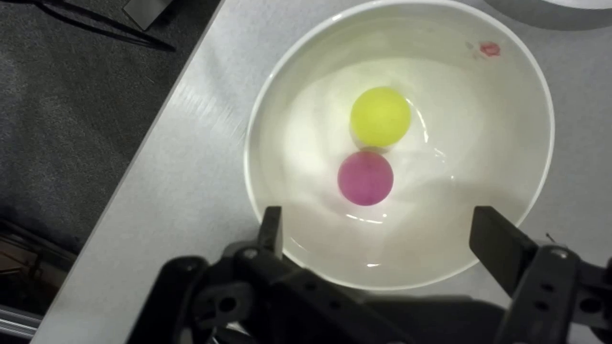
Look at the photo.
Depth of the surface at (5, 164) from the viewer? In metres, please. Answer in a sentence. -> The surface at (5, 164) sits 1.12 m from the camera.
Find the distance between the purple ball at pixel (366, 178) and the yellow ball at pixel (379, 117). In metres, please. Answer in a sentence. -> Measured in 3D, the distance from the purple ball at pixel (366, 178) to the yellow ball at pixel (379, 117) is 0.05 m.
Depth reading at the yellow ball at pixel (379, 117)? In metres, please. Answer in a sentence. -> The yellow ball at pixel (379, 117) sits 0.22 m from the camera.
Quick one: depth of the purple ball at pixel (366, 178)? In metres, please. Answer in a sentence. -> The distance between the lens and the purple ball at pixel (366, 178) is 0.25 m.
Estimate, in the real 3D scene, the distance from the surface at (190, 176) to the surface at (144, 185). In metres, please. Answer in a sentence. -> The straight-line distance between the surface at (190, 176) and the surface at (144, 185) is 0.04 m.
What's farther from the viewpoint: the surface at (377, 308) or the surface at (553, 39)? Answer in a sentence. -> Comparing the surface at (553, 39) and the surface at (377, 308), the more distant object is the surface at (553, 39).
With the surface at (358, 197) as zero, what's the depth of the surface at (144, 185)? In metres, please. Answer in a sentence. -> The depth of the surface at (144, 185) exceeds that of the surface at (358, 197) by 0.04 m.
what is distance of the surface at (190, 176) to the camera
In metres, please. Answer in a sentence. -> The surface at (190, 176) lies at roughly 0.29 m from the camera.
